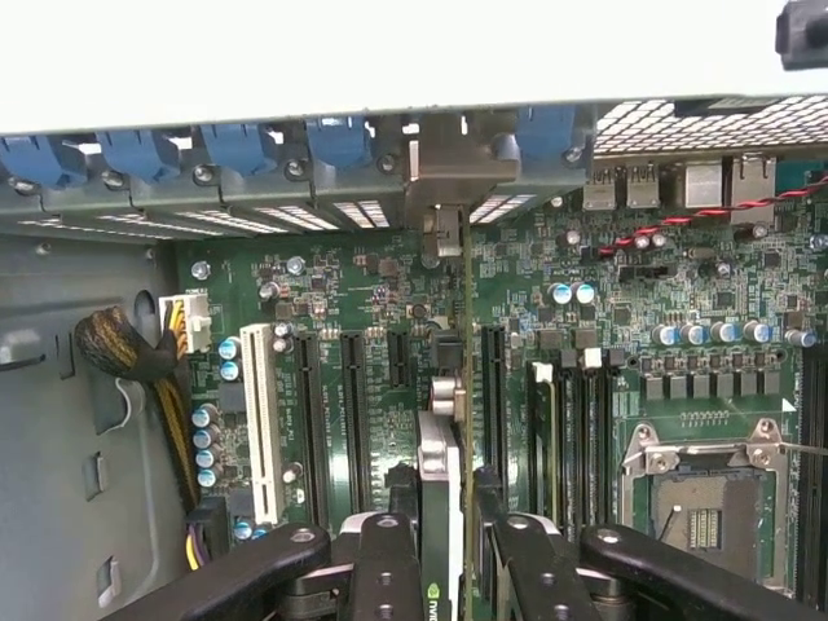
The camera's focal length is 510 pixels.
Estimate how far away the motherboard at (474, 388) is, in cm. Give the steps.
True size ≈ 27.4 cm
Edges: (193, 384), (800, 394)
Size in the image = √((800 - 193)² + (394 - 384)²) = 607 px
Distance = focal length · true size / size in the image = 510 · 27.4 / 607 = 23.0 cm
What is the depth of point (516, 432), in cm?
22.9
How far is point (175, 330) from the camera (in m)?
0.191
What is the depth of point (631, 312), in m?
0.225
